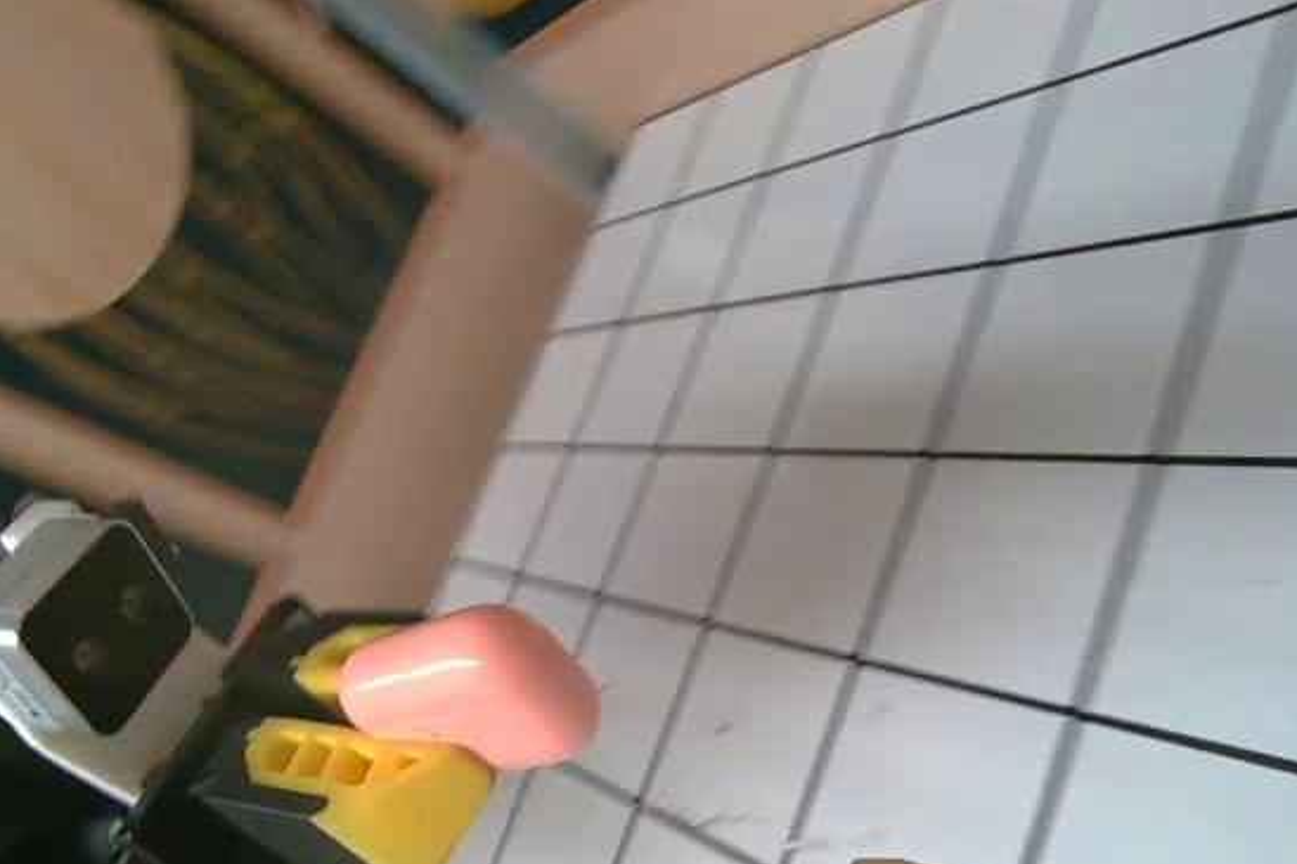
For a viewer looking at a mirror reflection of this photo, which item sits on the right-hand side, the pink earbud at (484, 680) or the tile at (997, 590)?
Options: the pink earbud | the tile
=> the pink earbud
From this camera angle, which side of the tile at (997, 590) should you search to find the pink earbud at (484, 680): left or right?
Options: right | left
=> left
